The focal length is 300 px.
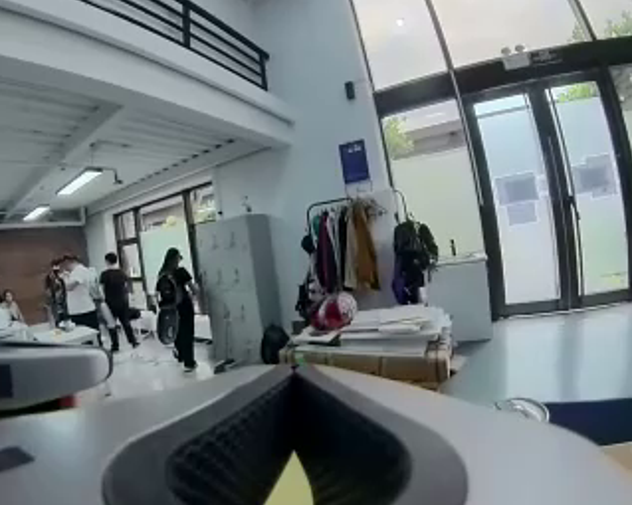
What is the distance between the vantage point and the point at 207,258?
12.127 feet

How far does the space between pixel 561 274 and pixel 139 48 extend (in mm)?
4217

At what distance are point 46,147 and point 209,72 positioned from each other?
214.3 centimetres

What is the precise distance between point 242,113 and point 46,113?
1864 millimetres

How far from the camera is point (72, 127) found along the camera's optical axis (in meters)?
2.297

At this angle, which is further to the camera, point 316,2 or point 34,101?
point 316,2

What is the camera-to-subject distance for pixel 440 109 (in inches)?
116.52

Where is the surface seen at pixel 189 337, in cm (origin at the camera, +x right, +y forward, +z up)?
(-155.9, 349.4, -107.7)

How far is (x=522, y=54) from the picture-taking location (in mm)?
2437

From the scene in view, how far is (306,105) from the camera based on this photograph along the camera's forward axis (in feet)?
10.972

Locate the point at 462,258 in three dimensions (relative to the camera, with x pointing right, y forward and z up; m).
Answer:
(1.398, 2.716, -0.071)

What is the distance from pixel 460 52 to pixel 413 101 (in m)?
0.797

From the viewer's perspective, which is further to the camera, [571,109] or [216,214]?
[216,214]

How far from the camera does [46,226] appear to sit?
4758 mm

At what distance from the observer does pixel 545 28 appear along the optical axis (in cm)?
228.2

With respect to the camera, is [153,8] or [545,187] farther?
[545,187]

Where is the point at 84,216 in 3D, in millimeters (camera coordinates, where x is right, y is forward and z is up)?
(-4997, 5421, 689)

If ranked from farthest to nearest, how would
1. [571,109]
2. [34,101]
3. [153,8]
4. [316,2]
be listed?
1. [316,2]
2. [571,109]
3. [153,8]
4. [34,101]

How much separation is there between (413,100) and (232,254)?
2.772 meters

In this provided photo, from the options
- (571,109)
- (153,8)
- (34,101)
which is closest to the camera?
(34,101)

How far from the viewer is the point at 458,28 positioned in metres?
2.695

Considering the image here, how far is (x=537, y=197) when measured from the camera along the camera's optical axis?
2.659 meters

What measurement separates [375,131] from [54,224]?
20.566 feet
